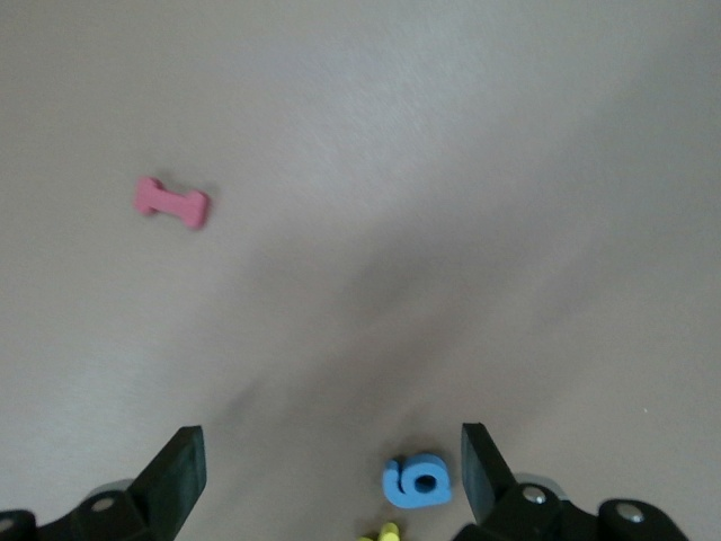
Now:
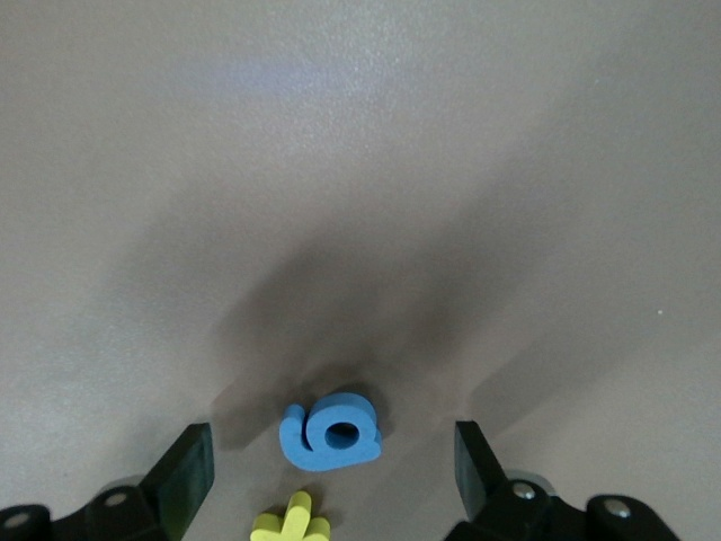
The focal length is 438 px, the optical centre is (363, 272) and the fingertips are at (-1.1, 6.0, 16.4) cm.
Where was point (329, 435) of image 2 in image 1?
[416, 483]
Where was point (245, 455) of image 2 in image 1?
[353, 493]
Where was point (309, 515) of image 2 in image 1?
[398, 539]
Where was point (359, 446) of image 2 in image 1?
[437, 492]
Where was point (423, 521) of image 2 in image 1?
out of view
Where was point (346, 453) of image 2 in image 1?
[427, 497]
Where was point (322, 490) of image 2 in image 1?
[406, 523]
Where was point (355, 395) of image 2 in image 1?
[434, 456]
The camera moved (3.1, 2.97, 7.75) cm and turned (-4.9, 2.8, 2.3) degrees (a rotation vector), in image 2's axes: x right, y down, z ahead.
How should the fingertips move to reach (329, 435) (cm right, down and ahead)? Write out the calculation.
In image 1: (416, 483)
Lens distortion: small
Corrected for the turn = (416, 483) rotated by (4.9, -2.8, -2.3) degrees = (400, 436)
Disparity in x = 400 − 329 = 71 px
Pixels from centre = 400 − 363 = 37 px
Depth = (focal length × move right − pixels from centre × move ahead) ÷ disparity = (438 × 3.1 − 37 × 7.75) ÷ 71 = (1357.8 − 286.75) ÷ 71 = 1071.05 ÷ 71 = 15.1 cm
Right of the camera = (x − centre x) × depth ÷ focal length = (329 − 363) × 15.1 ÷ 438 = -1.2 cm
Down from the camera = (y − centre y) × depth ÷ focal length = (435 − 272) × 15.1 ÷ 438 = 5.6 cm
From the fingertips = (right, down, depth) − fingertips = (-1.2, 5.6, 15.1) − (-1.1, 6.0, 16.4) = (-0.1, -0.4, -1.3) cm
Between the fingers? yes
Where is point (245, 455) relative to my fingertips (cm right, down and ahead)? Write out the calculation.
In image 1: (353, 493)
Lens distortion: small
Corrected for the turn = (353, 493) rotated by (4.9, -2.8, -2.3) degrees = (340, 449)
Disparity in x = 340 − 245 = 95 px
Pixels from centre = 340 − 363 = -23 px
Depth = (focal length × move right − pixels from centre × move ahead) ÷ disparity = (438 × 3.1 − (-23) × 7.75) ÷ 95 = (1357.8 − (-178.25)) ÷ 95 = 1536.05 ÷ 95 = 16.2 cm
Right of the camera = (x − centre x) × depth ÷ focal length = (245 − 363) × 16.2 ÷ 438 = -4.4 cm
Down from the camera = (y − centre y) × depth ÷ focal length = (455 − 272) × 16.2 ÷ 438 = 6.8 cm
From the fingertips = (right, down, depth) − fingertips = (-4.4, 6.8, 16.2) − (-1.1, 6.0, 16.4) = (-3.3, 0.8, -0.2) cm
Between the fingers? maybe
